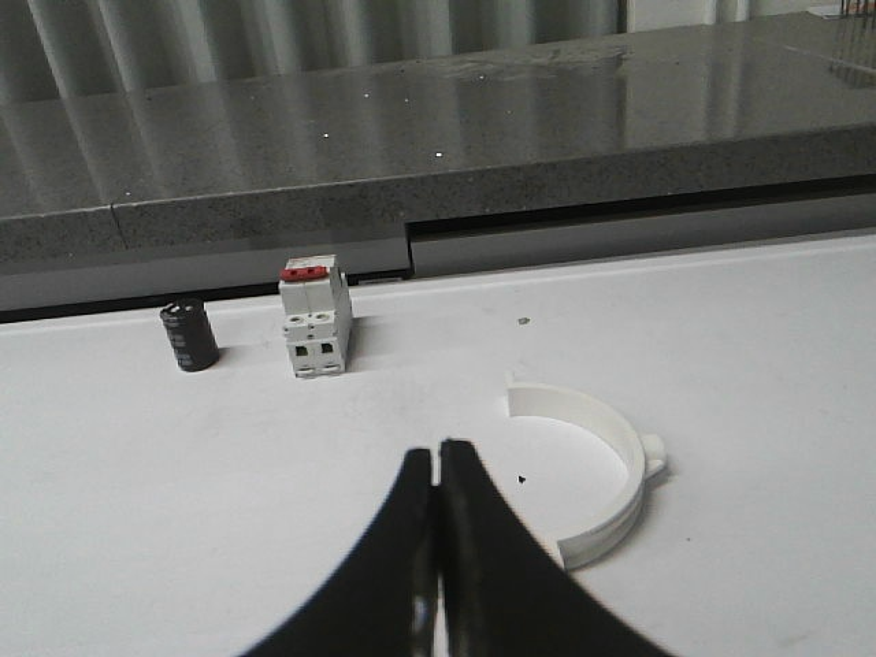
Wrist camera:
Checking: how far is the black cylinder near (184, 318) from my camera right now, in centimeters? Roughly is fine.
48 cm from the camera.
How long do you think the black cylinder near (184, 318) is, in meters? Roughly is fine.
It comes to about 0.05 m.
